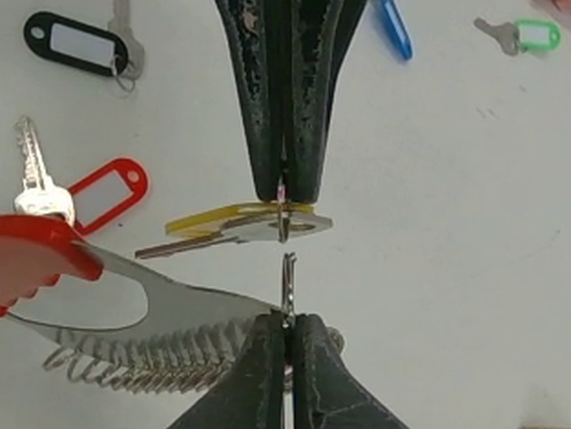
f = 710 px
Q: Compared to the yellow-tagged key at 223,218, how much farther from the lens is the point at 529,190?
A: about 15.2 inches
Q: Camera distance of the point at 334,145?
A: about 16.7 inches
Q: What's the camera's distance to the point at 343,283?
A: about 16.0 inches
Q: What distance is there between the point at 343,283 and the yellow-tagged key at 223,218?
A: about 10.1 inches
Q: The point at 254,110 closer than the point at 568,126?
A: yes
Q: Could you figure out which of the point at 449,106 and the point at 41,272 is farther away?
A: the point at 449,106
